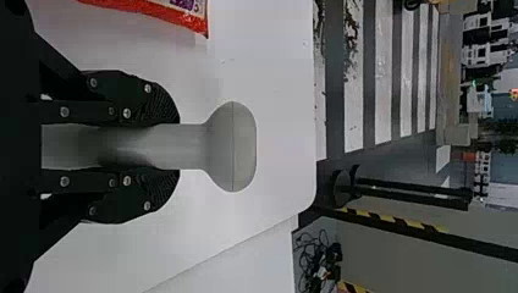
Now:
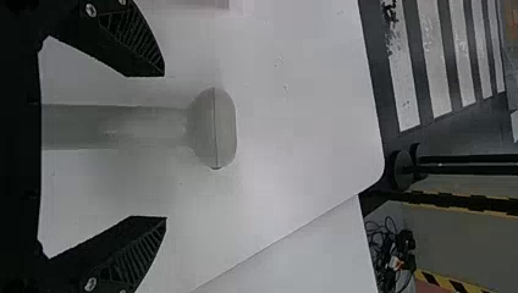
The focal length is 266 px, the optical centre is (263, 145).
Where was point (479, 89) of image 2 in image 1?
[415, 124]
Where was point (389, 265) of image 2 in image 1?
[317, 274]
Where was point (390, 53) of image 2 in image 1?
[346, 80]
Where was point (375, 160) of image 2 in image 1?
[309, 191]
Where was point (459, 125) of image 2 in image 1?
[395, 153]
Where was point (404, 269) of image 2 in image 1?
[330, 279]
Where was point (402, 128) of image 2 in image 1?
[347, 150]
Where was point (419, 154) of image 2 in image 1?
[358, 175]
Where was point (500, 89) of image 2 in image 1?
[431, 126]
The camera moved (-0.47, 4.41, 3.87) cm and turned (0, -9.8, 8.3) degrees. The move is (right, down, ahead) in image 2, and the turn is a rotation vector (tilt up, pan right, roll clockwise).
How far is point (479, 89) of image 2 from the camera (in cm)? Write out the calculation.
In image 1: (415, 124)
Lens distortion: small
Without the rotation = (415, 124) rotated by (0, 9.8, -8.3) degrees = (477, 93)
Disparity in y = 93 − 89 = 4 px, too small to triangulate
Depth ≈ 361.0 cm
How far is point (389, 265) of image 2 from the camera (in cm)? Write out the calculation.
In image 1: (317, 274)
Lens distortion: small
Without the rotation = (317, 274) rotated by (0, 9.8, -8.3) degrees = (386, 268)
Disparity in x = 386 − 389 = -3 px, too small to triangulate
Depth ≈ 182.6 cm
